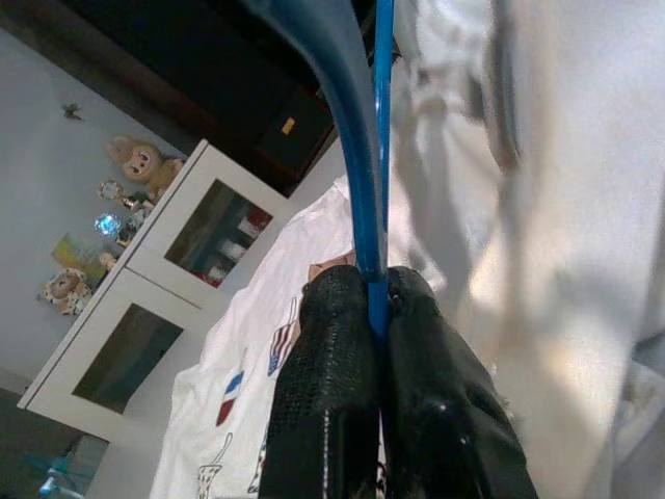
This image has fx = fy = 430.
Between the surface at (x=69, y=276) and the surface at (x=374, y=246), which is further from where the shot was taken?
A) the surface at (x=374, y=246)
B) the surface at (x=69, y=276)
B
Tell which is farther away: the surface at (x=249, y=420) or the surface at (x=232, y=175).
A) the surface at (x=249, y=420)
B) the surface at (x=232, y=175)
B
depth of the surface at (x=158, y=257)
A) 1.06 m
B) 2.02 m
A
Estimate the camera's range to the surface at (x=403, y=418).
0.06 m
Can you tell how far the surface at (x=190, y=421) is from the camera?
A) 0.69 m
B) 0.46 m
B
